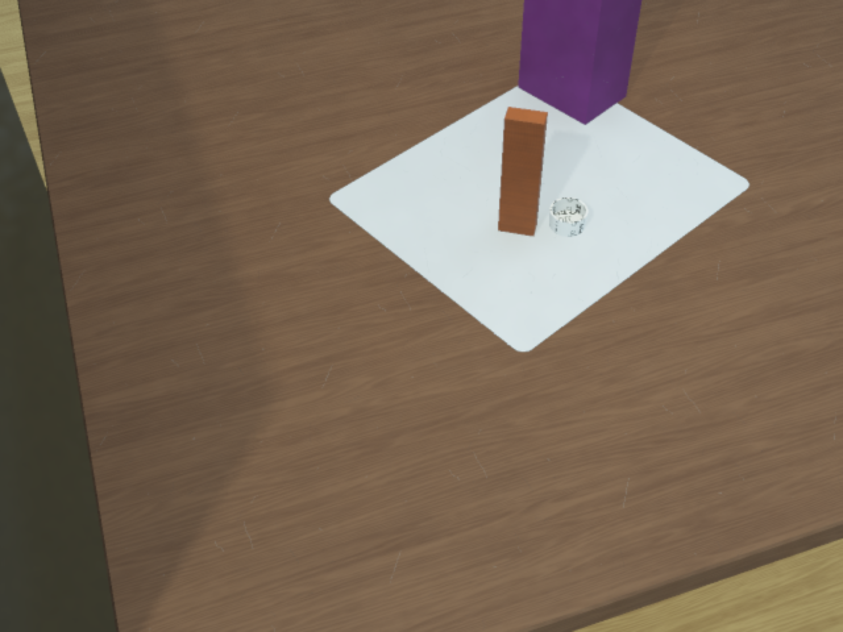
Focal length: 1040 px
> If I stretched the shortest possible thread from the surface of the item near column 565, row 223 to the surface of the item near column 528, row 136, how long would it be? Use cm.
1.0
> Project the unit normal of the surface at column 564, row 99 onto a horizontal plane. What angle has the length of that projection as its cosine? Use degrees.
0
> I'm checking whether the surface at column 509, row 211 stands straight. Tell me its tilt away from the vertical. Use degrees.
0
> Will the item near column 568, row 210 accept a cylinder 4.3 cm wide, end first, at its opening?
no
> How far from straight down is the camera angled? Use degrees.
41
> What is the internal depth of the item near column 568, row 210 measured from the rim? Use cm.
1.4
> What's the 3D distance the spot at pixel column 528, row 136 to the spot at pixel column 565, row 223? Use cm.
10.4
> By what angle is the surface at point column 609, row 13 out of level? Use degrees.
90
